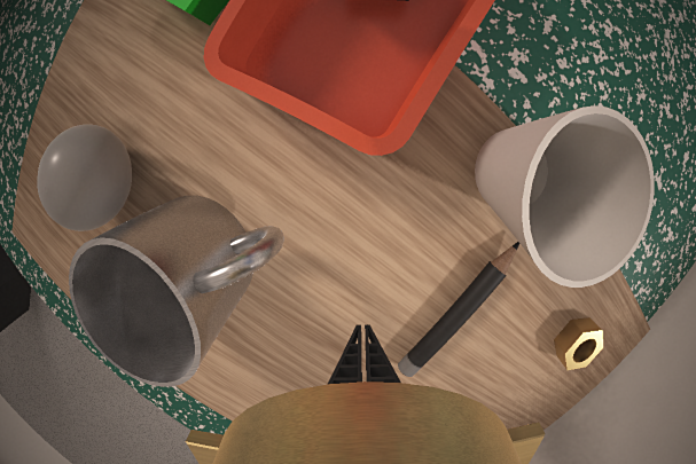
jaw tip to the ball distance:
17 centimetres.
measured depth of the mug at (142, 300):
17 centimetres.
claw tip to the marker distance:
7 centimetres.
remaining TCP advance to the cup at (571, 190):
2 centimetres.
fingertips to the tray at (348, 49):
15 centimetres.
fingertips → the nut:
18 centimetres.
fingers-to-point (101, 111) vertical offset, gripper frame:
13 centimetres up.
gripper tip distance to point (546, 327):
16 centimetres.
